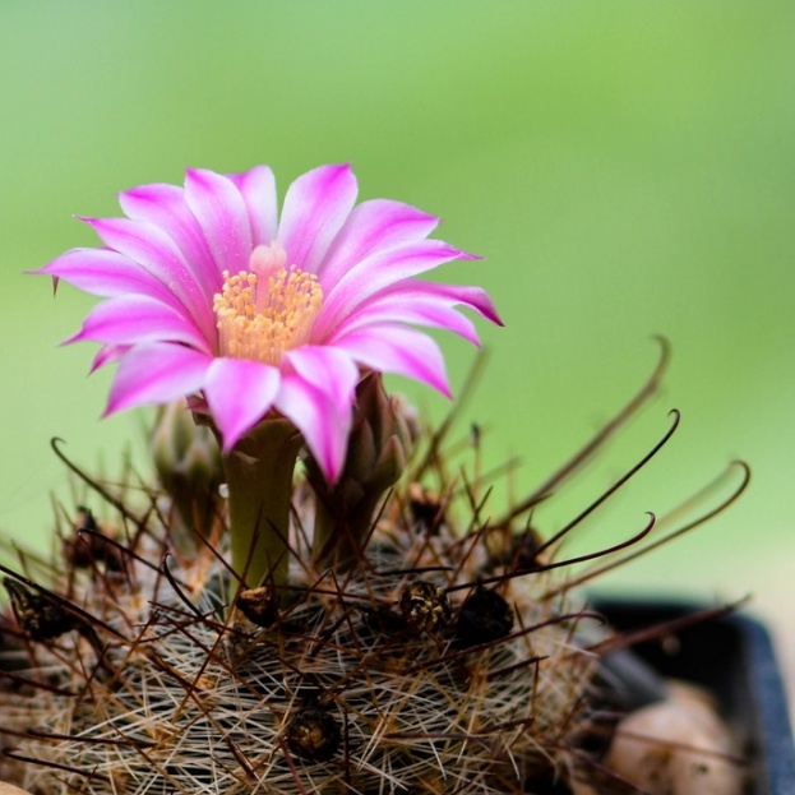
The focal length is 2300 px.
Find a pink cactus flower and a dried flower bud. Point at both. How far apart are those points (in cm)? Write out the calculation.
Pink cactus flower: at (266, 299), depth: about 14.7 cm
Dried flower bud: at (364, 467), depth: about 14.9 cm
Difference in the image plane: about 1.3 cm
Depth difference = 14.9 - 14.7 = 0.2 cm
Distance = sqrt(difference in the image plane^2 + depth difference^2) = sqrt(1.3^2 + 0.2^2) = 1.3 cm
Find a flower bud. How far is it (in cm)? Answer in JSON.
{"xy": [188, 465], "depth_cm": 15.9}
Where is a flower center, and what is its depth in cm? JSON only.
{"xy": [267, 306], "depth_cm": 14.7}
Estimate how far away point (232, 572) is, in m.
0.150
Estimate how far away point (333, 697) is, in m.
0.148
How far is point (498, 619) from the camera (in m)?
0.154
